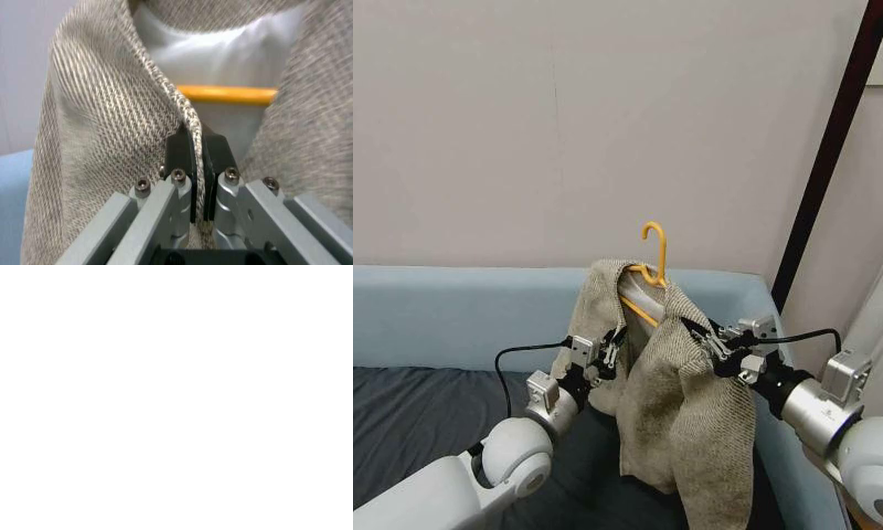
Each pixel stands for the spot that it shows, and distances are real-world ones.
The estimated distance from pixel <10, 125> to pixel <20, 159> is 81 mm.
The estimated distance from pixel <22, 147> to pixel <23, 189> is 122 mm.
The estimated distance from pixel <11, 109> to pixel <9, 225> is 220 mm.
From the look of it, pixel <11, 109> is 467 mm from the camera.
